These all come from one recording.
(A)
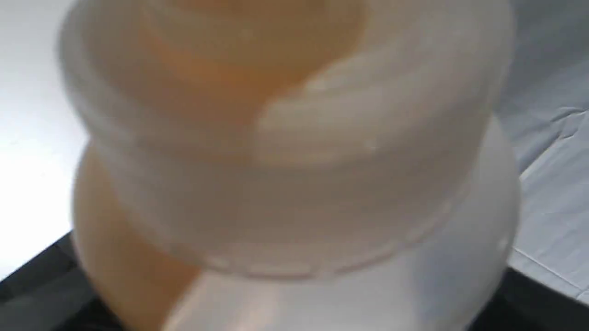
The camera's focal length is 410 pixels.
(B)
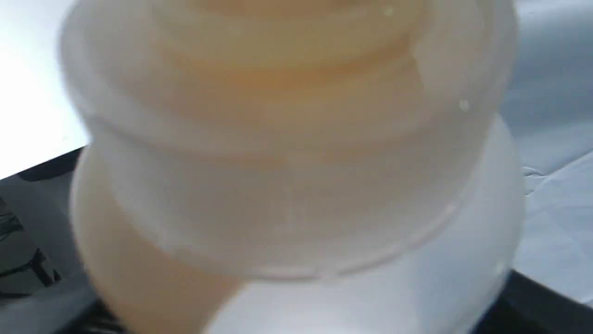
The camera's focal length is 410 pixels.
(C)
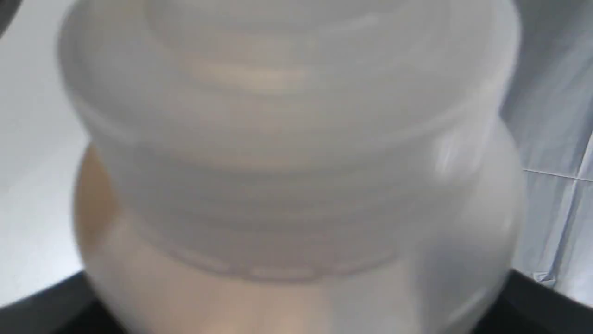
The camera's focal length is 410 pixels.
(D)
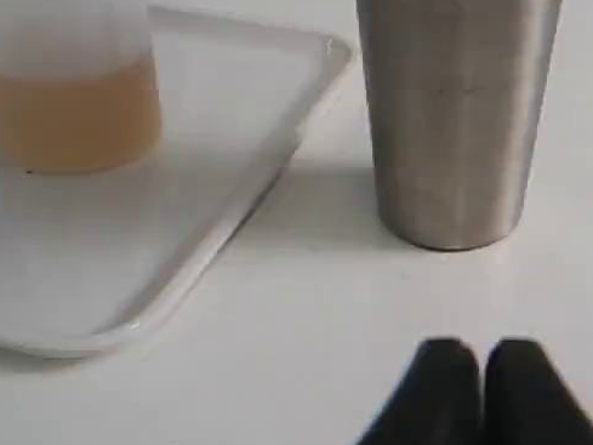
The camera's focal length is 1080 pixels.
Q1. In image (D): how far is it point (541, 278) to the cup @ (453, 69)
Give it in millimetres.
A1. ~96 millimetres.

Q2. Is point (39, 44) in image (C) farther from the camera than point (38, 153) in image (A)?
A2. Nope.

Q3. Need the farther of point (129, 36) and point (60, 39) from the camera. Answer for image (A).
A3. Point (129, 36).

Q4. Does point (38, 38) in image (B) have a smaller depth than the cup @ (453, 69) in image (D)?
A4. Yep.

